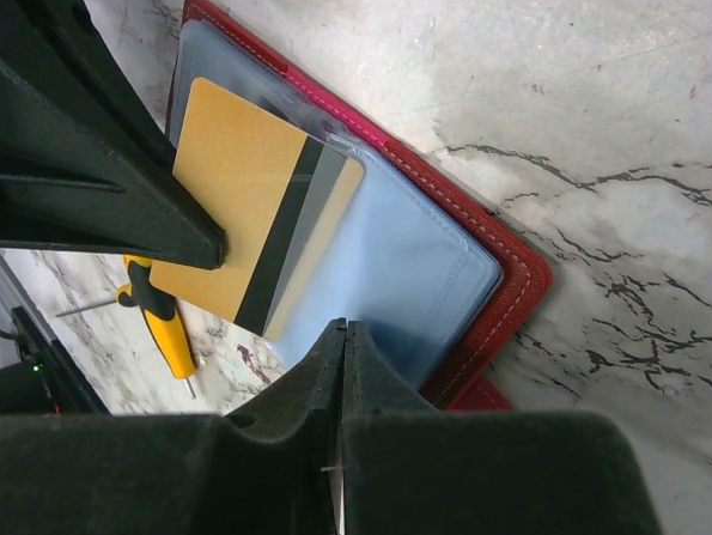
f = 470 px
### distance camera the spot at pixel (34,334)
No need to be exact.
About 50 cm.

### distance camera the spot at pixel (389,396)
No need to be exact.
About 8 cm.

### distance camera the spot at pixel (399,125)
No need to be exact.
About 13 cm.

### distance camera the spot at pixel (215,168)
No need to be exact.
About 14 cm.

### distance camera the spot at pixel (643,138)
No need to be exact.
About 9 cm.

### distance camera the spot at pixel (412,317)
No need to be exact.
About 13 cm.

